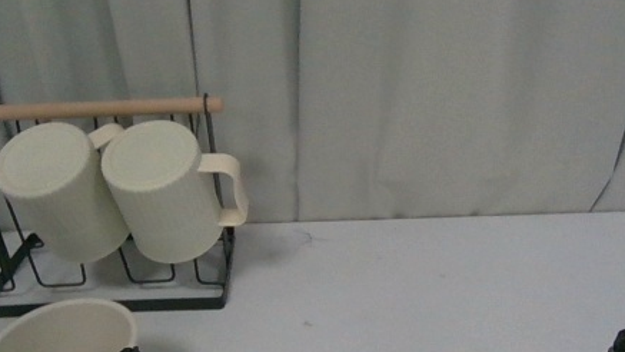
how far is it the cup at (156, 172) to the rack at (163, 291)
a: 16 cm
b: 9 cm
a
Would the cup at (156, 172) go between two walls 5 cm apart?
a: No
b: Yes
a
Find the distance between the rack and the camera.
a: 99 cm
b: 180 cm
c: 30 cm
d: 54 cm
d
what depth is the cup at (156, 172) at
a: 90 cm
b: 20 cm
c: 42 cm
c
